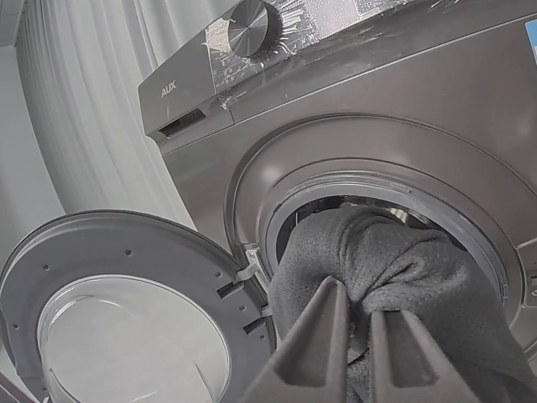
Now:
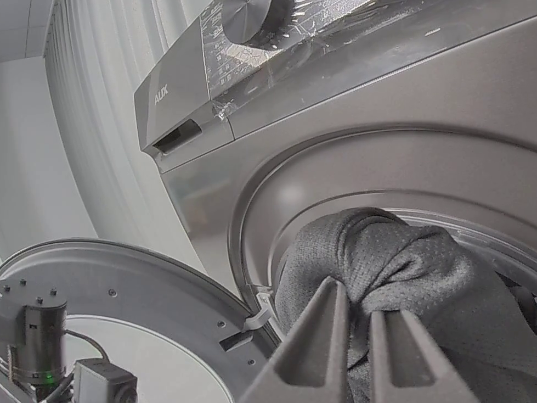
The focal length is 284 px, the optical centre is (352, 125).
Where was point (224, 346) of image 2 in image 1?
[220, 294]
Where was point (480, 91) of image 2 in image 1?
[401, 93]
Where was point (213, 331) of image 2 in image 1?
[212, 281]
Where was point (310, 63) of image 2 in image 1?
[291, 72]
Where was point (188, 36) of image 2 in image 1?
[194, 43]
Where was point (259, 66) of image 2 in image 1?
[256, 72]
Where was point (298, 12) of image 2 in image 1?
[284, 37]
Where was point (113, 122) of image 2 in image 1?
[90, 109]
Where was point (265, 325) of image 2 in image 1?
[252, 277]
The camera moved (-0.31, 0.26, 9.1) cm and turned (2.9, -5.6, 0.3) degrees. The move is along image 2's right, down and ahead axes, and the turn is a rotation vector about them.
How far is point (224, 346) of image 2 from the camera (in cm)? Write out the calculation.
Same point in image 1: (220, 294)
Lens distortion: too large to triangulate
Depth ≈ 26.8 cm
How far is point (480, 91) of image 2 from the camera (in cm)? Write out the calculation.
Same point in image 1: (401, 93)
Lens distortion: too large to triangulate
Depth ≈ 14.1 cm
